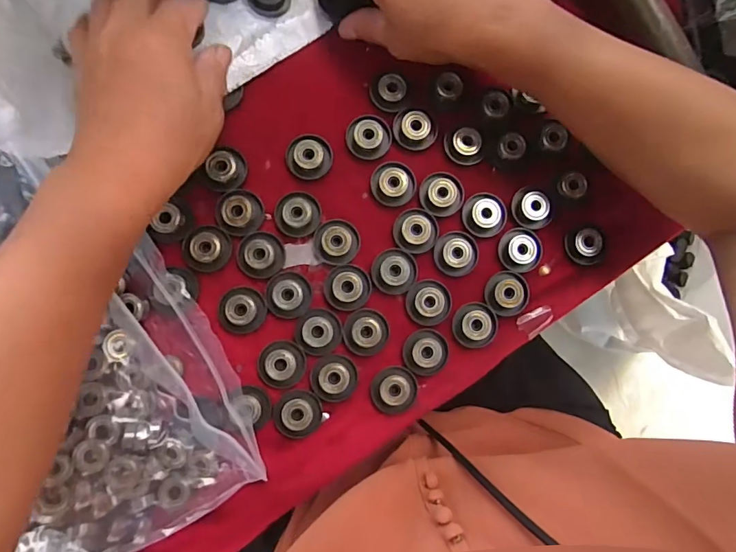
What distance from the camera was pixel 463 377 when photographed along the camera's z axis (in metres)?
0.34

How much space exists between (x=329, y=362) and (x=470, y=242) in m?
0.14

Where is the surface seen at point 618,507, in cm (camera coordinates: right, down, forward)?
(13.3, 12.2, 23.1)

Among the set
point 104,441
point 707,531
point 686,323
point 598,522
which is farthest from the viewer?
point 686,323

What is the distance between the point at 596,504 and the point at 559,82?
24.2cm

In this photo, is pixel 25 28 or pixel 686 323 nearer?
pixel 25 28

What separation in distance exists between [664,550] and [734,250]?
6.67 inches

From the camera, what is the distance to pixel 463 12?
0.27 meters

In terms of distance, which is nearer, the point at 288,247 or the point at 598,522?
the point at 598,522

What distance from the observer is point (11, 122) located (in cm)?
28.6

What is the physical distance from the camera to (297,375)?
1.098 feet

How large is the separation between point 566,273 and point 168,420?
0.30 metres

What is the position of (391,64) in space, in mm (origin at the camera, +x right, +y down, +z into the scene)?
(18, -160, 348)

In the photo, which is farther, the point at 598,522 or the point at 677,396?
the point at 677,396

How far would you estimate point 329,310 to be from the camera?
0.34 m

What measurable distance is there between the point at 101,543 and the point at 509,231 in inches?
13.34

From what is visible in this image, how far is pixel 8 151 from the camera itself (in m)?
0.28

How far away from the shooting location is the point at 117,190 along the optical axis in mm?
247

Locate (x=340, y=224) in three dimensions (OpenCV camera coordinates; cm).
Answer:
(-1.9, -3.8, 34.1)

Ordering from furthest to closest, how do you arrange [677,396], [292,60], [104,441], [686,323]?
[677,396] > [686,323] > [292,60] > [104,441]

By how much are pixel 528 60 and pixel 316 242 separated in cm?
18.4

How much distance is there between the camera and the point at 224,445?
32.2 cm

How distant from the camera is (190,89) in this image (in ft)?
0.88
